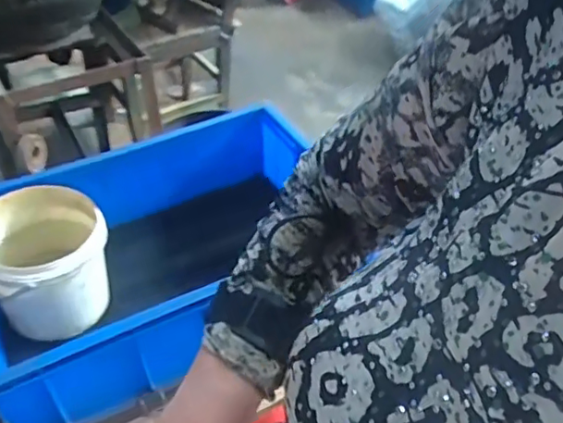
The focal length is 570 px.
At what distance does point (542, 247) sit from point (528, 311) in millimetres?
22

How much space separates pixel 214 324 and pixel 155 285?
51.8 cm

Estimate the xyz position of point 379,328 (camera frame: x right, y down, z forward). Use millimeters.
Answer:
(40, 48, 234)

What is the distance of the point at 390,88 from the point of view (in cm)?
31.9

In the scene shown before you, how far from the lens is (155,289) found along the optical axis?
0.87 meters

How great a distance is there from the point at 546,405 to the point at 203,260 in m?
0.77

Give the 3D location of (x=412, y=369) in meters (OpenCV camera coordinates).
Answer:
(0.049, 0.060, 0.213)

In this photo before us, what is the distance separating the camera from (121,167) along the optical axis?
0.89 meters

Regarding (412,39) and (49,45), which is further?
(412,39)

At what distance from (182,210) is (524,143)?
808 mm

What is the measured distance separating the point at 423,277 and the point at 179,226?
2.426ft

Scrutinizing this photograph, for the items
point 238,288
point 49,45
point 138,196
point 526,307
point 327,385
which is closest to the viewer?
point 526,307

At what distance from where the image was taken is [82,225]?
81.9 centimetres

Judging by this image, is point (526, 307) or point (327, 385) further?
point (327, 385)

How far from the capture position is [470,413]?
0.19m

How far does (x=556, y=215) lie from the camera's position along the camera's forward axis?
0.19 meters

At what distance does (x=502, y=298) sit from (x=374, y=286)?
6.6 centimetres

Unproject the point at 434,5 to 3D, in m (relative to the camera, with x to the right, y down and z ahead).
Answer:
(0.704, -0.952, 2.637)

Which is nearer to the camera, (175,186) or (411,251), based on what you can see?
(411,251)

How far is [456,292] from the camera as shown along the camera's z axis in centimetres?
21.3

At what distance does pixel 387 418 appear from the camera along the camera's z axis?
0.21 m

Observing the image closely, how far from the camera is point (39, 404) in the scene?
2.031 ft

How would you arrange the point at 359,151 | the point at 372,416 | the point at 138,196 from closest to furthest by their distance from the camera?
the point at 372,416
the point at 359,151
the point at 138,196
